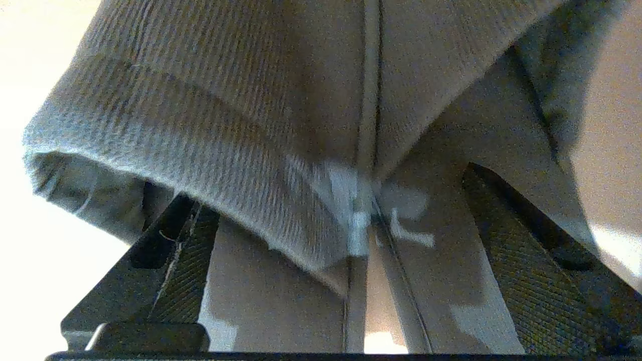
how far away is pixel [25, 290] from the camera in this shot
0.200 m
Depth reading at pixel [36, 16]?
0.141 m
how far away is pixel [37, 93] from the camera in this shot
0.142 m
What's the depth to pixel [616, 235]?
0.140 m
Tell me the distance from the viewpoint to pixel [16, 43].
0.141 m
